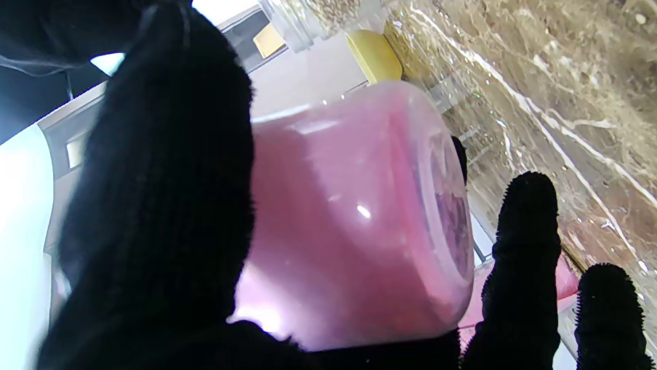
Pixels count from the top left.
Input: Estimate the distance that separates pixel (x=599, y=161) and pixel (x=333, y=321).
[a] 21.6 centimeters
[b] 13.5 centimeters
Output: [b]
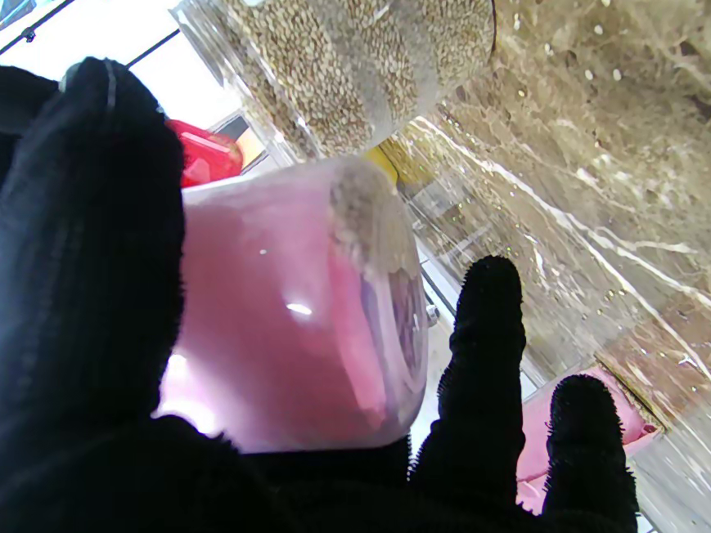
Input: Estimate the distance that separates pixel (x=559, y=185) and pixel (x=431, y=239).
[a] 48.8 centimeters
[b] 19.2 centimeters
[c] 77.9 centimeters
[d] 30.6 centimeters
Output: [d]
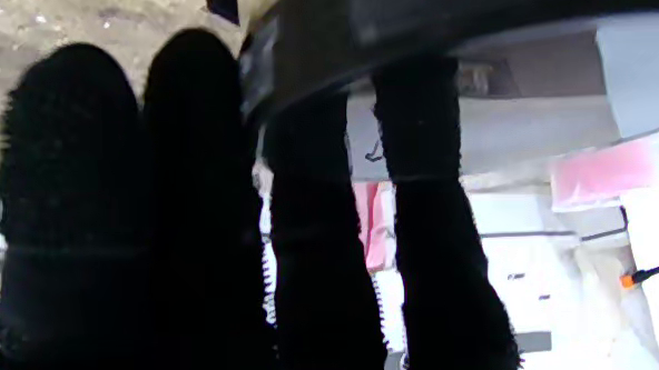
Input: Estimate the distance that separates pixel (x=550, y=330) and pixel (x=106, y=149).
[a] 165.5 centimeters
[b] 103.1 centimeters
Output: [b]
